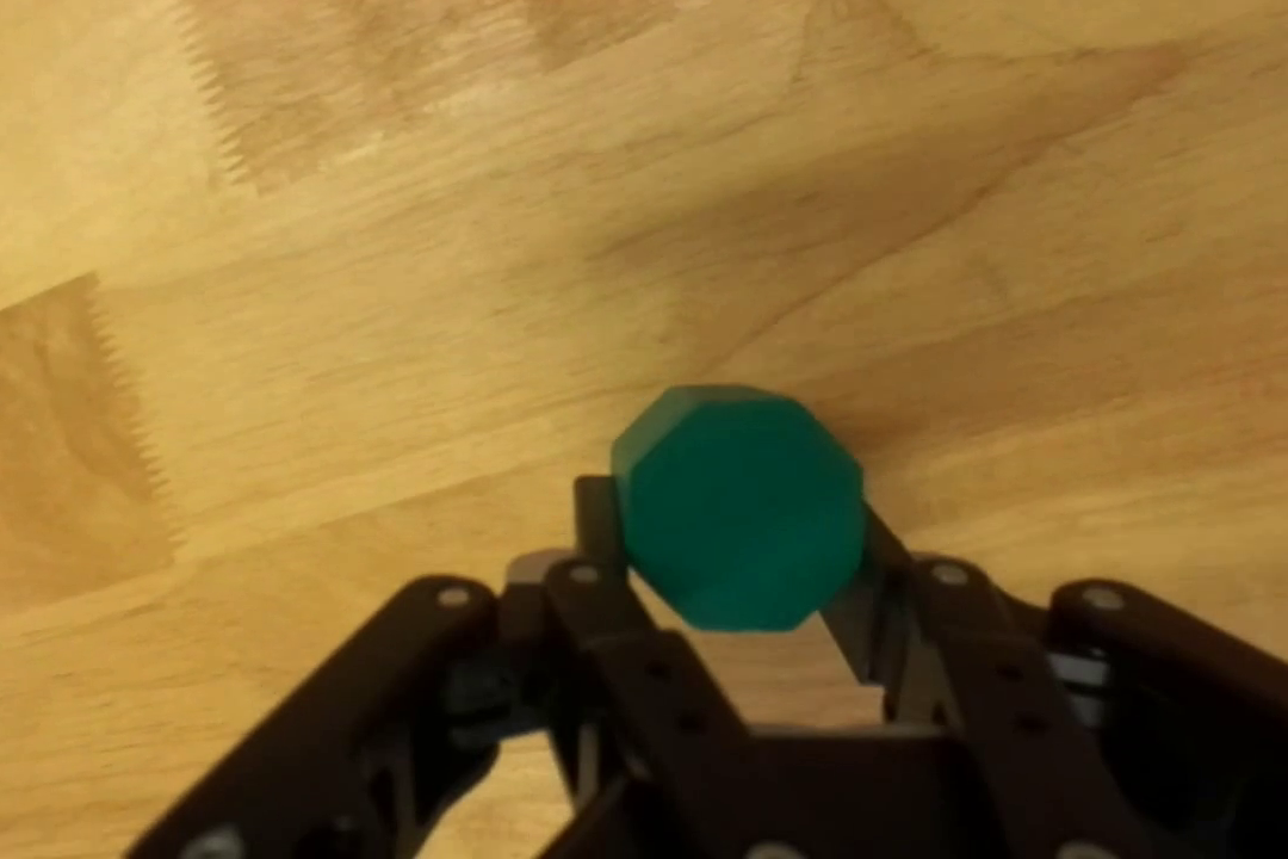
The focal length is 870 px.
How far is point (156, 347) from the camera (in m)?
0.215
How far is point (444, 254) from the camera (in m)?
0.193
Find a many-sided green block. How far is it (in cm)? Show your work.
Position in the image: (736, 473)
Opposite edges: (620, 508), (865, 508)
Size in pixels = 865 - 620 = 245 px
Physical size ≈ 3.9 cm
Distance from the camera = focal length · physical size / size in pixels = 870 · 3.9 / 245 = 13.8 cm
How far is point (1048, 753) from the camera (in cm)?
8.3
